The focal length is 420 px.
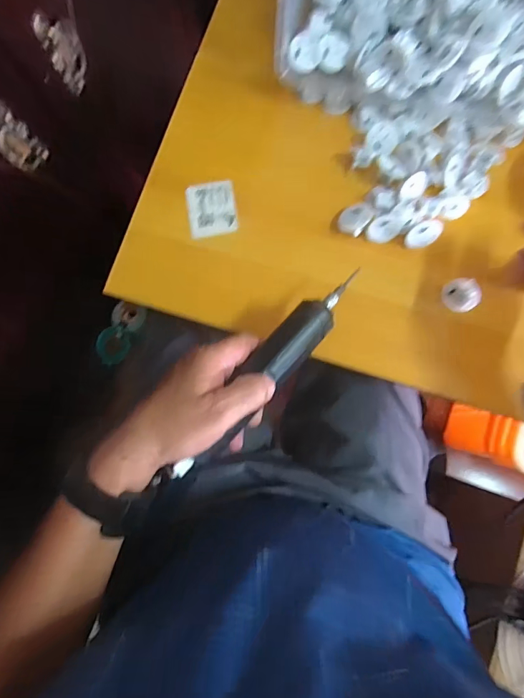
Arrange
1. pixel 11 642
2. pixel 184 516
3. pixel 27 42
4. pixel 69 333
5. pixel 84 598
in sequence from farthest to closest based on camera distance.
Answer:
pixel 69 333
pixel 27 42
pixel 184 516
pixel 84 598
pixel 11 642

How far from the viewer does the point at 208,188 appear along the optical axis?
1.471ft

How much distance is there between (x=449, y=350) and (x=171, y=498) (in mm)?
297

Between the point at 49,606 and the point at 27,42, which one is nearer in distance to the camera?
the point at 49,606

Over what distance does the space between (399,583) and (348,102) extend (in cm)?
46.0

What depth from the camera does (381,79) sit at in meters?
0.408

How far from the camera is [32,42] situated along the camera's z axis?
404mm

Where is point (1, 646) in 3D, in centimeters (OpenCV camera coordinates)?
(-16.6, 19.0, 26.5)

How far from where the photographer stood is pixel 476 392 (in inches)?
16.15

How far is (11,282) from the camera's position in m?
0.512

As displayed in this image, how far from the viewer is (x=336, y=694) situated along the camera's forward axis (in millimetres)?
209

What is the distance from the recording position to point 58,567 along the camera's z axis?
288 mm

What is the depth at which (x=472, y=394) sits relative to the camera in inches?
16.06

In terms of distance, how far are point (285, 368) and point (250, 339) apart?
40 mm

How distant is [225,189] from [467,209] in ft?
0.828

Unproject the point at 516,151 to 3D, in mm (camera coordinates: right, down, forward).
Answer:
(261, -202, 428)

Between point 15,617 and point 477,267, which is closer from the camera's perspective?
point 15,617

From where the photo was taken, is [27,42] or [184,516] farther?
[27,42]

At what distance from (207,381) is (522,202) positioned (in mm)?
391

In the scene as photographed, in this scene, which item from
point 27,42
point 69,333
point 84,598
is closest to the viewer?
point 84,598

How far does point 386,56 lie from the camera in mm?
394

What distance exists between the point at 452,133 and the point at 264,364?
319 mm

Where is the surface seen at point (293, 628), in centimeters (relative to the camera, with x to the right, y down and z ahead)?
(1.9, 16.6, 24.7)
